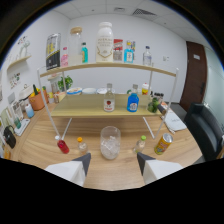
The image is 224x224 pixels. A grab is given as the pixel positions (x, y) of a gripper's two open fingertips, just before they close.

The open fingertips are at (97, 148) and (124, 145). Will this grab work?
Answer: No

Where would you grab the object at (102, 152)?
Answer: [[98, 138], [123, 139]]

